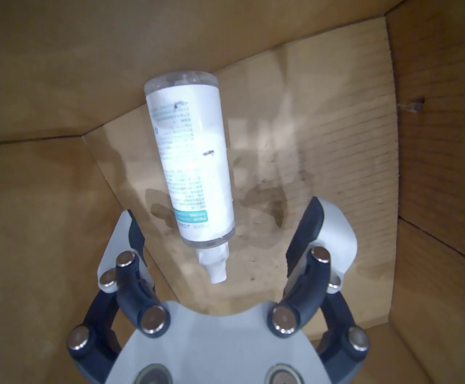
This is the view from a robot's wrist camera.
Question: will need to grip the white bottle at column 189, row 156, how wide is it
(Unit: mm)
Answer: approximately 40 mm

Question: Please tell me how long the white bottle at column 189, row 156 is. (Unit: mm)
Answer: approximately 140 mm

